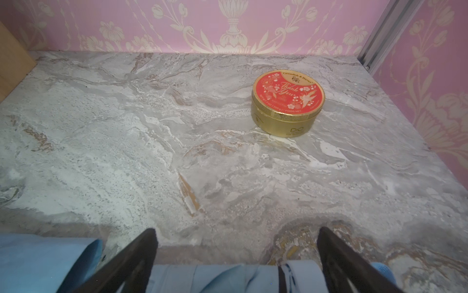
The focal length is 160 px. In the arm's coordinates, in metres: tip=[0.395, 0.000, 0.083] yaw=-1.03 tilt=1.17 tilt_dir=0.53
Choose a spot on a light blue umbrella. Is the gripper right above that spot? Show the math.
Light blue umbrella: at (228, 277)
Going straight down, the gripper lands at: (233, 257)
Gap right in the image ≈ -0.004 m
Gap up in the image ≈ -0.016 m
Image right, in the arm's axes = (cos(yaw), sin(yaw)) = (cos(-1.03), sin(-1.03)) = (0.515, -0.857)
Image up, in the arm's axes = (-sin(yaw), cos(yaw)) = (0.857, 0.515)
Move = gap right × image right + gap up × image up = -0.004 × (0.515, -0.857) + (-0.016) × (0.857, 0.515) = (-0.016, -0.005) m
New position = tip + move = (0.395, 0.000) + (-0.016, -0.005) = (0.379, -0.005) m
Distance to move = √((-0.016)² + (-0.005)²) = 0.017 m
Lined up (within 0.02 m)? 0.017 < 0.02, so yes
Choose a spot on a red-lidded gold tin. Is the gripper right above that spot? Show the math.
Red-lidded gold tin: at (287, 101)
Going straight down, the gripper lands at: (233, 257)
Gap right in the image ≈ 0.068 m
Gap up in the image ≈ 0.155 m
Image right, in the arm's axes = (cos(yaw), sin(yaw)) = (cos(-1.03), sin(-1.03)) = (0.515, -0.857)
Image up, in the arm's axes = (-sin(yaw), cos(yaw)) = (0.857, 0.515)
Move = gap right × image right + gap up × image up = 0.068 × (0.515, -0.857) + 0.155 × (0.857, 0.515) = (0.168, 0.022) m
New position = tip + move = (0.395, 0.000) + (0.168, 0.022) = (0.563, 0.022) m
Distance to move = √(0.168² + 0.022²) = 0.169 m
Lined up (within 0.02 m)? 0.169 ≥ 0.02, so no
